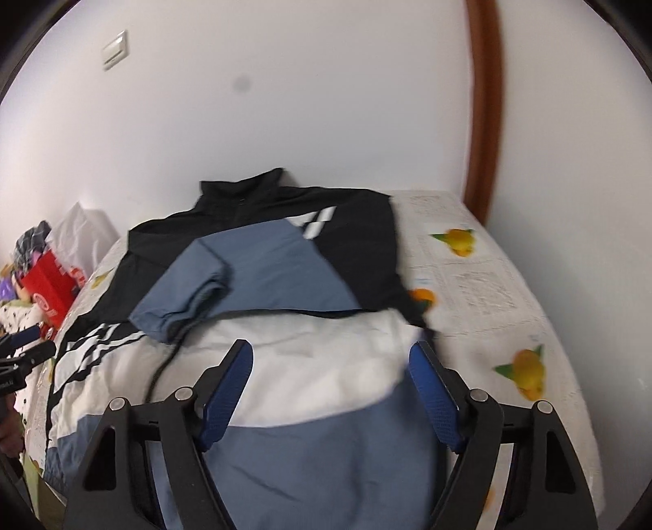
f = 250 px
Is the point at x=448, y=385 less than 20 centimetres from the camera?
Yes
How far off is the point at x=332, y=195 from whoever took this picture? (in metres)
~0.488 metres
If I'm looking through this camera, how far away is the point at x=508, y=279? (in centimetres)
~29.1 centimetres
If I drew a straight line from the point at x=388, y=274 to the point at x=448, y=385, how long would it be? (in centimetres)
~23.3 centimetres
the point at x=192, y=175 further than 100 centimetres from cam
No
